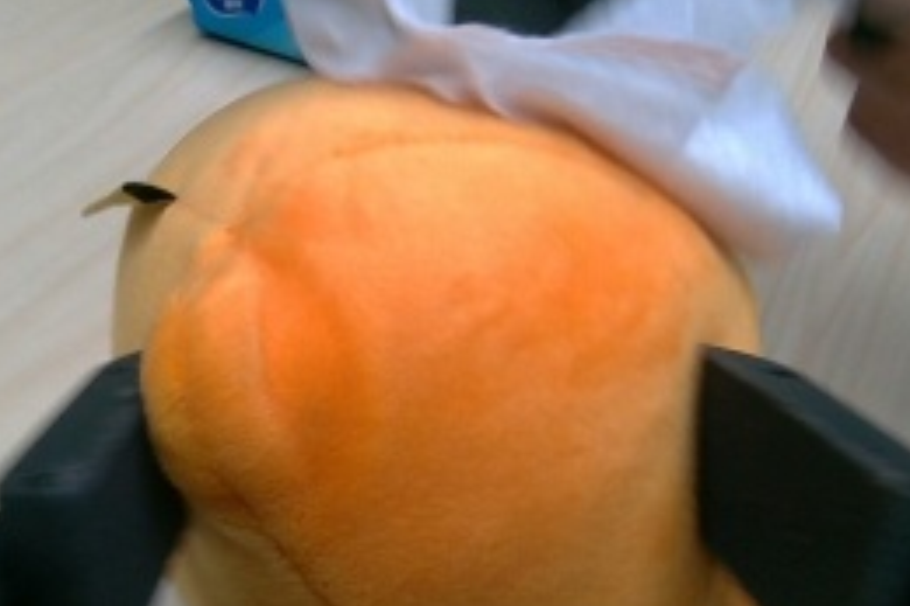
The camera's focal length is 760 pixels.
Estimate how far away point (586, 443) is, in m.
0.079
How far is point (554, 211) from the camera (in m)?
0.084
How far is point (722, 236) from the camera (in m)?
0.101
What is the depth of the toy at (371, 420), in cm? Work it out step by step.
Actual size: about 5.9 cm
Opposite edges: (148, 420), (687, 420)
Size in the image = 687 - 148 = 539 px
Depth = focal length * actual size / size in the image = 760 * 5.9 / 539 = 8.3 cm
